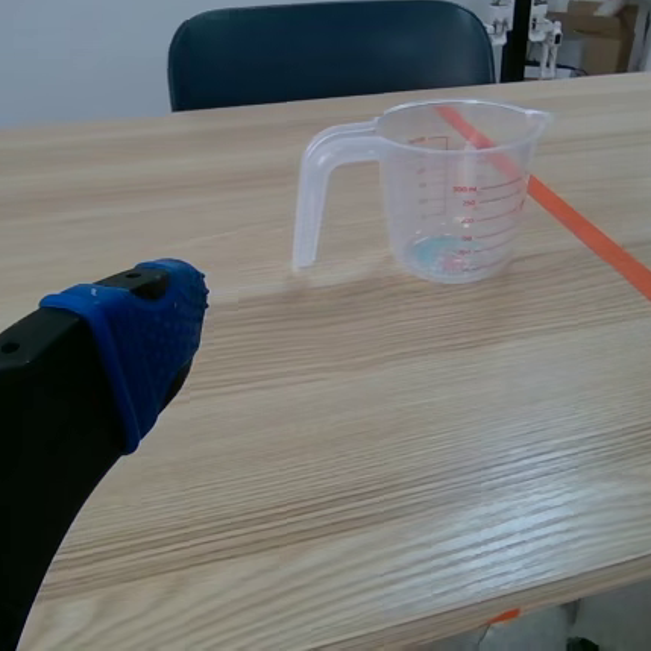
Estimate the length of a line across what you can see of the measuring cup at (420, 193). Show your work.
True span ≈ 10.6 cm
Edges: (413, 273), (430, 102)
Apparent span = √((430 - 413)² + (273 - 102)²) = 172 px
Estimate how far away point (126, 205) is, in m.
0.45
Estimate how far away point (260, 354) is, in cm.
29.8
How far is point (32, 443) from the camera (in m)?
0.07
